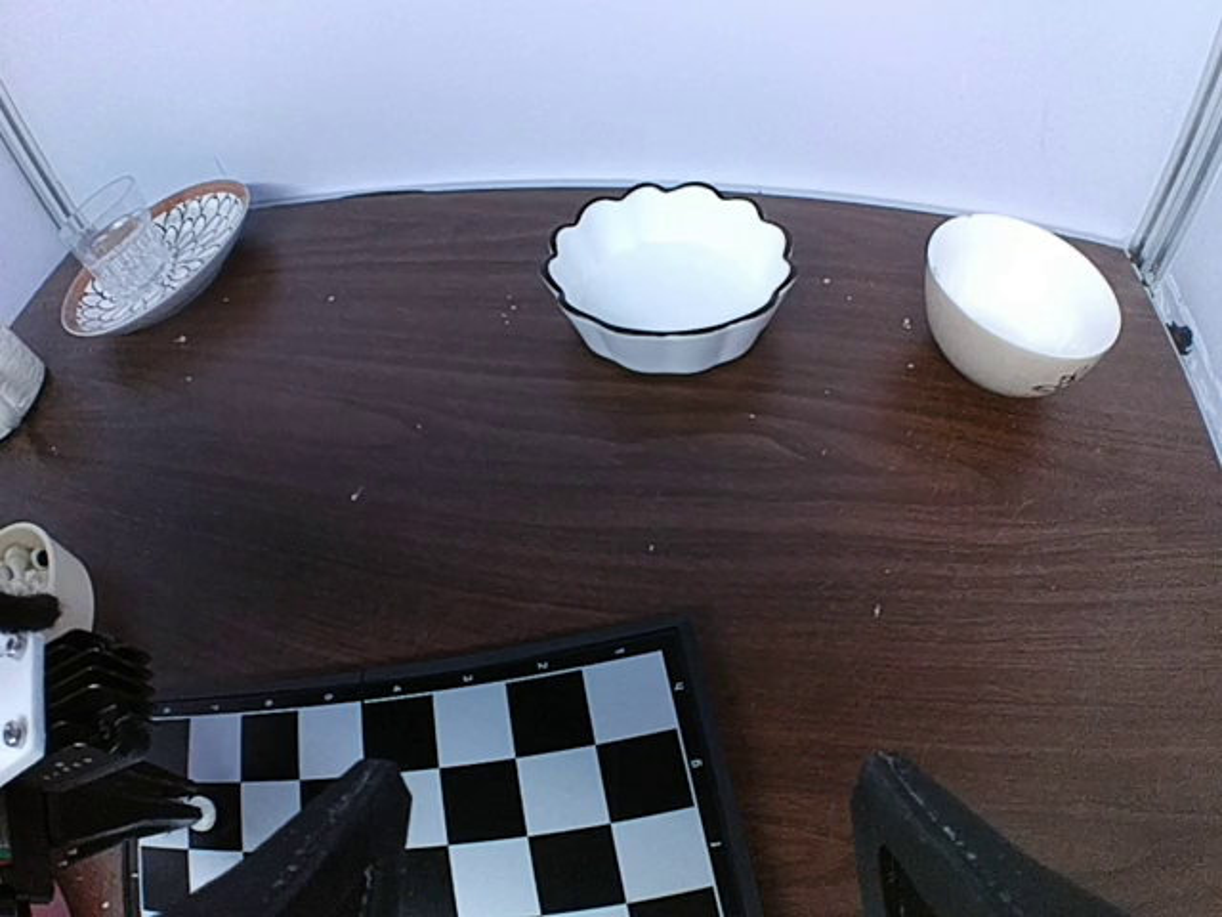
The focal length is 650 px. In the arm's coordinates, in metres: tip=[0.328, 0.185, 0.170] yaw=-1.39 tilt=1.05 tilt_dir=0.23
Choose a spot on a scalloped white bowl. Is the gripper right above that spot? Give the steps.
Scalloped white bowl: pixel (669, 281)
Where the gripper would land: (669, 839)
Gap right in the picture ≈ 0.016 m
Gap up in the picture ≈ 0.304 m
Picture right, in the arm's axes = (cos(yaw), sin(yaw)) = (cos(-1.39), sin(-1.39)) = (0.180, -0.984)
Picture up, in the arm's axes = (-sin(yaw), cos(yaw)) = (0.984, 0.180)
Move = gap right * picture right + gap up * picture up = 0.016 * (0.180, -0.984) + 0.304 * (0.984, 0.180) = (0.302, 0.039) m
New position = tip + move = (0.328, 0.185) + (0.302, 0.039) = (0.630, 0.224) m
Length of the move = sqrt(0.302^2 + 0.039^2) = 0.305 m
Lined up (within 0.02 m)? 0.305 >= 0.02, so no
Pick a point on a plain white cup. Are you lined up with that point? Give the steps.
Plain white cup: pixel (1020, 306)
Where the gripper would land: (669, 839)
Gap right in the picture ≈ 0.231 m
Gap up in the picture ≈ 0.258 m
Picture right, in the arm's axes = (cos(yaw), sin(yaw)) = (cos(-1.39), sin(-1.39)) = (0.180, -0.984)
Picture up, in the arm's axes = (-sin(yaw), cos(yaw)) = (0.984, 0.180)
Move = gap right * picture right + gap up * picture up = 0.231 * (0.180, -0.984) + 0.258 * (0.984, 0.180) = (0.295, -0.181) m
New position = tip + move = (0.328, 0.185) + (0.295, -0.181) = (0.623, 0.004) m
Length of the move = sqrt(0.295^2 + (-0.181)^2) = 0.346 m
Lined up (within 0.02 m)? 0.346 >= 0.02, so no
